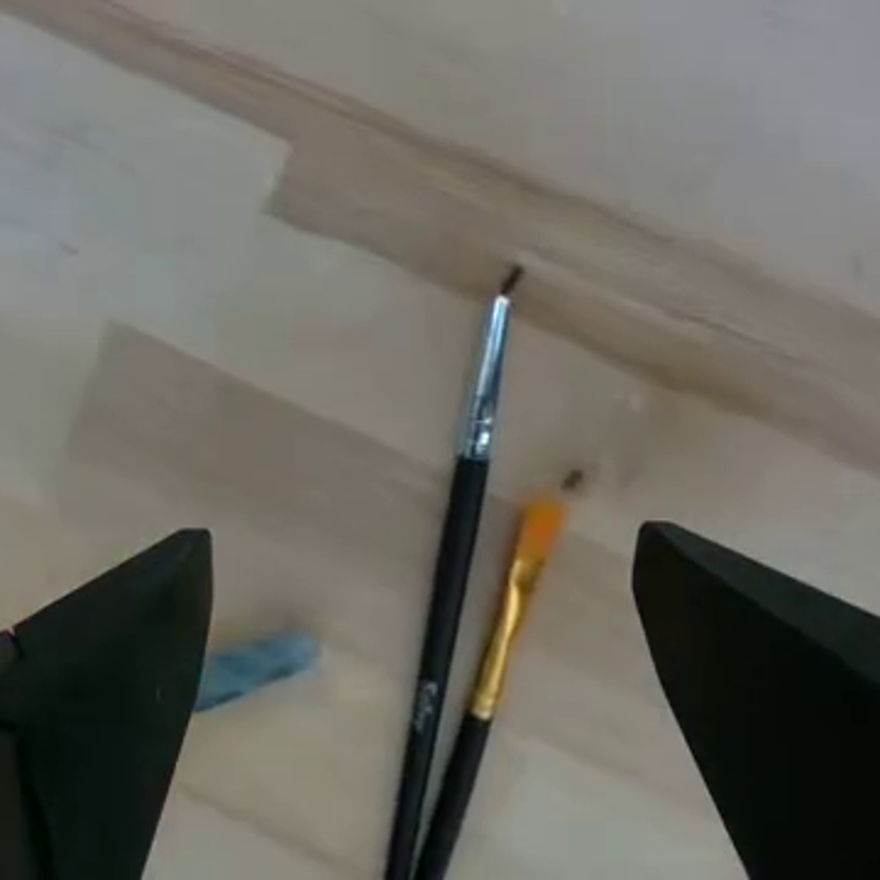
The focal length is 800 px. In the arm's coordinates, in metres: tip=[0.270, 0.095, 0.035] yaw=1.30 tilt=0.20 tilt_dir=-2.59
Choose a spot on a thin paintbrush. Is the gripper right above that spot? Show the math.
Thin paintbrush: at (465, 492)
Spot straight below the gripper: (458, 468)
Offset right in the image ≈ 0.001 m
Offset up in the image ≈ -0.005 m
Image right, in the arm's axes = (cos(yaw), sin(yaw)) = (cos(1.30), sin(1.30)) = (0.267, 0.964)
Image up, in the arm's axes = (-sin(yaw), cos(yaw)) = (-0.964, 0.267)
Move = offset right · image right + offset up · image up = 0.001 · (0.267, 0.964) + (-0.005) · (-0.964, 0.267) = (0.005, 0.000) m
Goal = tip + move = (0.270, 0.095) + (0.005, 0.000) = (0.275, 0.095) m
Distance to move = √(0.005² + 0.000²) = 0.005 m
Lined up (within 0.02 m)? 0.005 < 0.02, so yes
